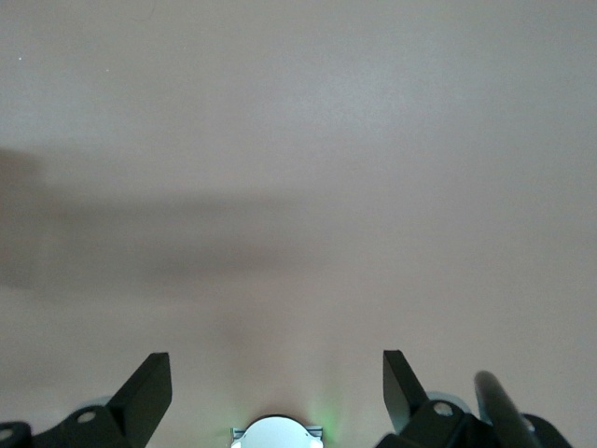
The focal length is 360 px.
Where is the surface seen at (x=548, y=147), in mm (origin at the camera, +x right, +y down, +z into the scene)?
(420, -132, 608)

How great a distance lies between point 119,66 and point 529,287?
0.818 m

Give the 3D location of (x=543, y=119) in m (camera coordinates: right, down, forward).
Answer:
(0.405, -0.178, 0.597)

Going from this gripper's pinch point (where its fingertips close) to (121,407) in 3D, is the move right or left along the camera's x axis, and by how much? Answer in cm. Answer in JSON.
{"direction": "left", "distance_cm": 4.6}

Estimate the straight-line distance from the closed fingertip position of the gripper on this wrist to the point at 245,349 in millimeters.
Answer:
578

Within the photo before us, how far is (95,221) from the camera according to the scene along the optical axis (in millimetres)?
646

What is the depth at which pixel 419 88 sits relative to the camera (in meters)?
0.588

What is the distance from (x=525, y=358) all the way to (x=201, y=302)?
63.9 cm

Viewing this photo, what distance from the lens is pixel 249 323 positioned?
0.690 metres

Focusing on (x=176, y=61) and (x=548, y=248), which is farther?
(x=548, y=248)

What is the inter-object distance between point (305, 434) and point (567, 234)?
0.626m

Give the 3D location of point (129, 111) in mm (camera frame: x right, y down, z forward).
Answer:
(-288, -191, 601)

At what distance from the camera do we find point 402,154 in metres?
0.614

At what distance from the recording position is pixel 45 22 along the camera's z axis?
1.870ft

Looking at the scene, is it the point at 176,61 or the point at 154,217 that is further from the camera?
the point at 154,217

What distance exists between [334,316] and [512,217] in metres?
0.367

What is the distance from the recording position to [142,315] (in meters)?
0.689

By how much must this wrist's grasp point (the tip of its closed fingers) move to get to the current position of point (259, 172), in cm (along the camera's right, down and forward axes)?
(-6.0, -15.1, 45.9)

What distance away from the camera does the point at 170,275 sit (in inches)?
26.33

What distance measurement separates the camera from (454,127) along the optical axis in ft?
1.976

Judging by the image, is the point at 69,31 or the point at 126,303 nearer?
the point at 69,31

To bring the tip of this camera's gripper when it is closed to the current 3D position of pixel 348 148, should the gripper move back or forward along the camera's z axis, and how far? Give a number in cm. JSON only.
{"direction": "forward", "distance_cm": 44.8}

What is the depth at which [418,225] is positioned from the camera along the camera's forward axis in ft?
2.105

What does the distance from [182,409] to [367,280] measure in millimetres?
465

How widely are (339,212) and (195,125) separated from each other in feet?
0.938
